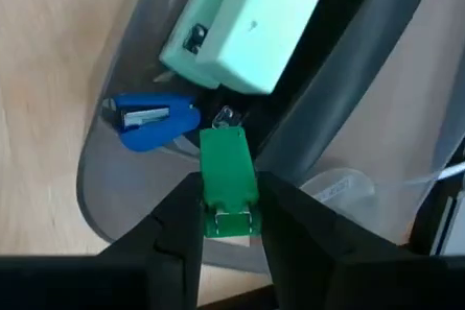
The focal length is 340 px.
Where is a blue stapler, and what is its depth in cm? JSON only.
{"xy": [157, 116], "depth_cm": 14.9}
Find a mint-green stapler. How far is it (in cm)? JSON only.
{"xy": [245, 16], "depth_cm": 11.7}
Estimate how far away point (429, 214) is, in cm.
27.8
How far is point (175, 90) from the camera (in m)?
0.17
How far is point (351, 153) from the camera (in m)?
0.24
